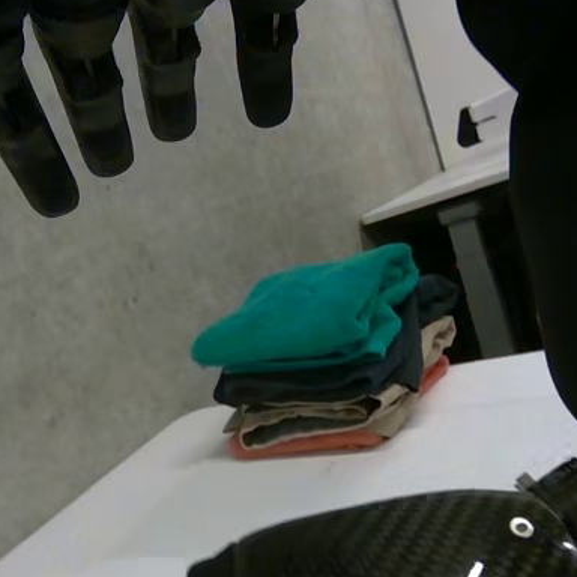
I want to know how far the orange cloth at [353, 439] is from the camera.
Roughly 61.0 centimeters.
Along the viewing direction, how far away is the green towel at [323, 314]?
The depth is 57.0 centimeters.
